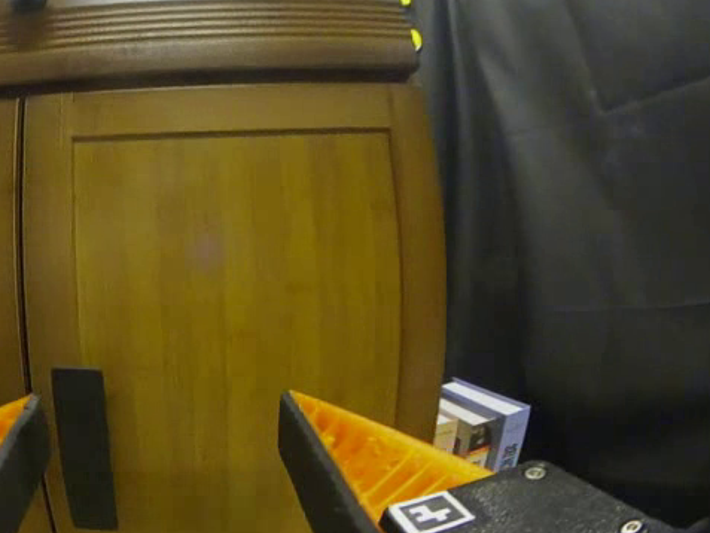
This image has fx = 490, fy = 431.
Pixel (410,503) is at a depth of 9.1 cm.
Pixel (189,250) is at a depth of 31.5 cm.
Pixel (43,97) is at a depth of 26.9 cm.
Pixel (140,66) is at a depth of 29.5 cm.
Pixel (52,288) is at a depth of 28.2 cm.
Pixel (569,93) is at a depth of 85.1 cm.
